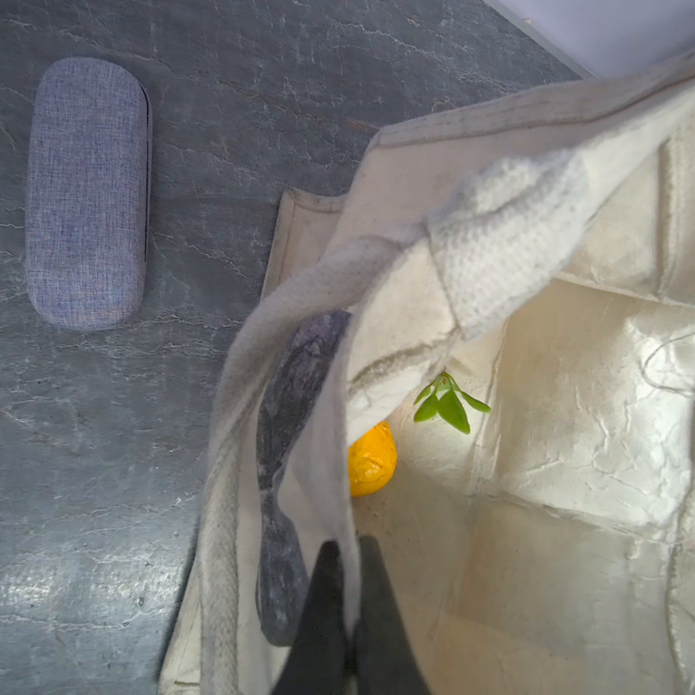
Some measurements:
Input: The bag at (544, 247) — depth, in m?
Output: Approximately 0.077 m.
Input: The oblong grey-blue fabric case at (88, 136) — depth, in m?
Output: Approximately 0.237 m.
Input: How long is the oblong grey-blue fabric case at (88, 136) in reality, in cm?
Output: Somewhere around 15.8 cm.
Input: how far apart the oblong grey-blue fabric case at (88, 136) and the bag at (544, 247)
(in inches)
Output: About 10.6 in, straight-line.
